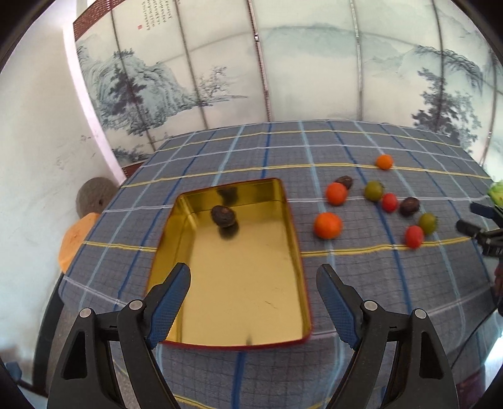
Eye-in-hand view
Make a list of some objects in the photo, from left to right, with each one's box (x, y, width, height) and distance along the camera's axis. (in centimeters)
brown round stool: [76, 177, 43, 41]; 120.0 cm
gold tray: [146, 178, 165, 170]; 22.3 cm
dark brown avocado: [211, 205, 25, 23]; 28.4 cm
orange fruit: [313, 212, 30, 27]; 23.8 cm
orange fruit: [325, 182, 23, 24]; 28.4 cm
dark brown avocado: [334, 175, 19, 15]; 30.3 cm
green round fruit: [364, 181, 20, 21]; 27.4 cm
orange fruit: [375, 154, 19, 16]; 33.7 cm
red tomato: [381, 193, 18, 20]; 25.4 cm
dark brown avocado: [399, 197, 21, 20]; 23.7 cm
red tomato: [405, 225, 19, 24]; 19.8 cm

